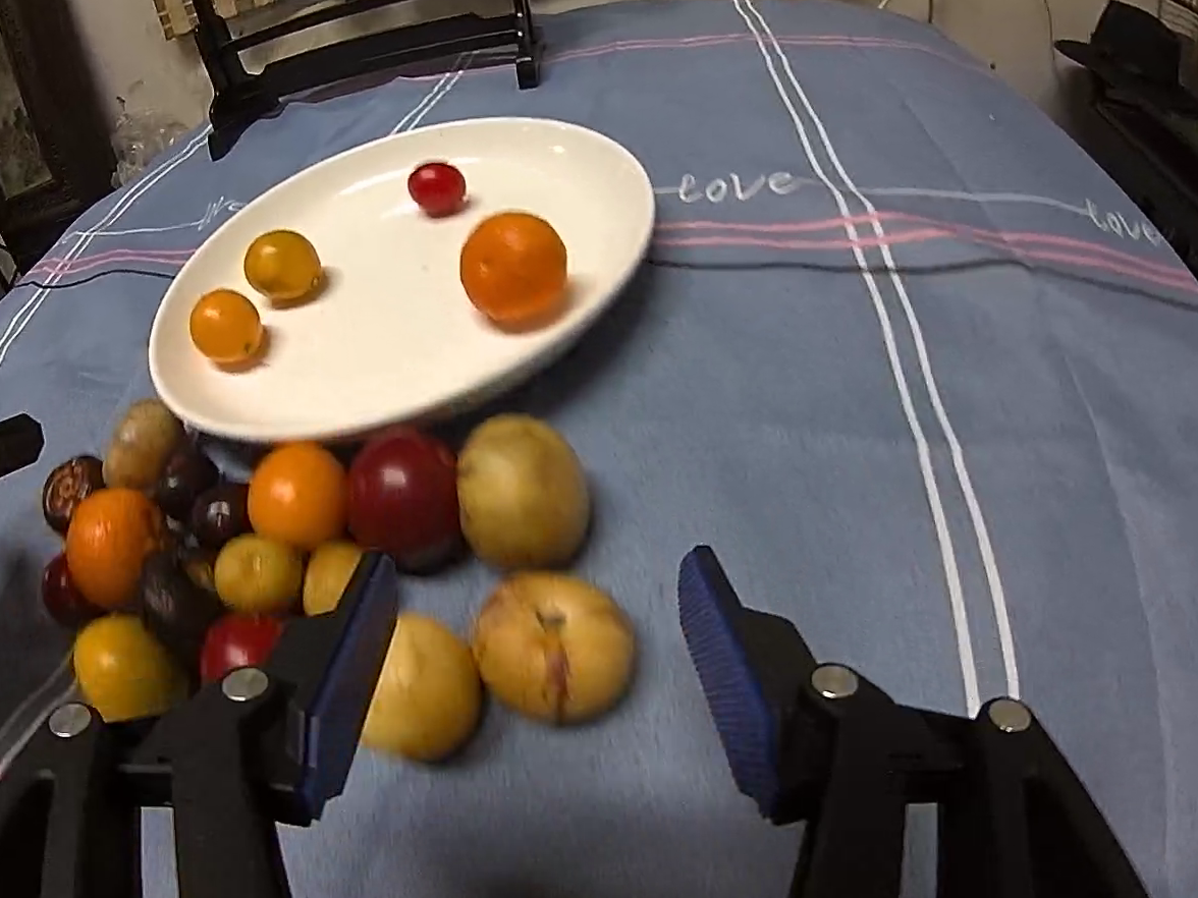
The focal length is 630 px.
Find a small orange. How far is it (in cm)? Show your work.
Location: (511, 264)
Opposite edges: (513, 212), (513, 325)
Span in the image = 325 - 212 = 113 px
Physical span: about 4.5 cm
Distance = focal length * physical span / span in the image = 630 * 4.5 / 113 = 25.1 cm
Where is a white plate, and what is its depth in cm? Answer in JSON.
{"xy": [393, 342], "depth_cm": 27.2}
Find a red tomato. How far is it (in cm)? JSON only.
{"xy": [240, 640], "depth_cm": 14.6}
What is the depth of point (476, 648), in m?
0.149
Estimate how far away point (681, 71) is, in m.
0.448
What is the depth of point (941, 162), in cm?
29.9
